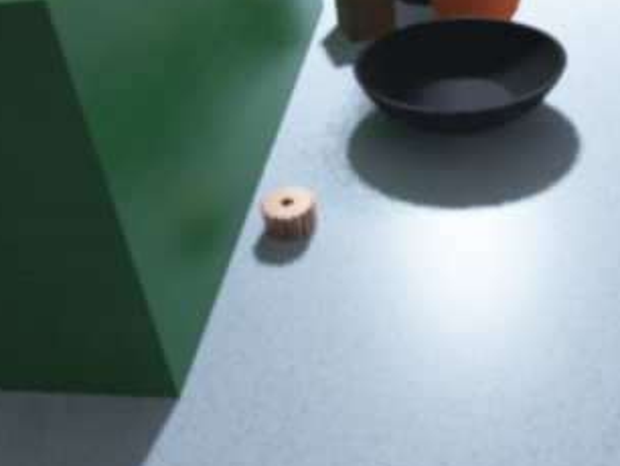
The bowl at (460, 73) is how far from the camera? 47.9cm.
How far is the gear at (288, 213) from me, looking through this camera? 37.2cm.
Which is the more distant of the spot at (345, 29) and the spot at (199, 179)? The spot at (345, 29).
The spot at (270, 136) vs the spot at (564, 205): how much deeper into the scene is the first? 7.3cm.
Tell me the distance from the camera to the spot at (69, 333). 29.7cm.
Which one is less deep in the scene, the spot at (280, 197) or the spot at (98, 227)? The spot at (98, 227).
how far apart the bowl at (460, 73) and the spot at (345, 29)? 11.7cm.
